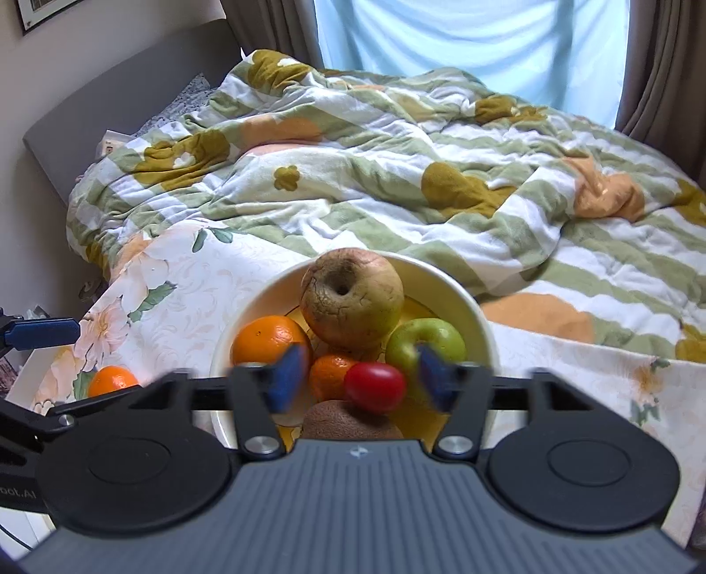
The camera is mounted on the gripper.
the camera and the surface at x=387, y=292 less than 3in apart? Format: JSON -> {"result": false}
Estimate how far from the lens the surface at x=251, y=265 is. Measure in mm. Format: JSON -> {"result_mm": 328}
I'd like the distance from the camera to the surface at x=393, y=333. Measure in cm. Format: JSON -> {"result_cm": 20.6}
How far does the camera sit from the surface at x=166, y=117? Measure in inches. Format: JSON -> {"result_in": 40.1}
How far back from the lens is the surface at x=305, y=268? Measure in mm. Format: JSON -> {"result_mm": 267}
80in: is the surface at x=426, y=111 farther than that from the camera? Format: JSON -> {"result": false}
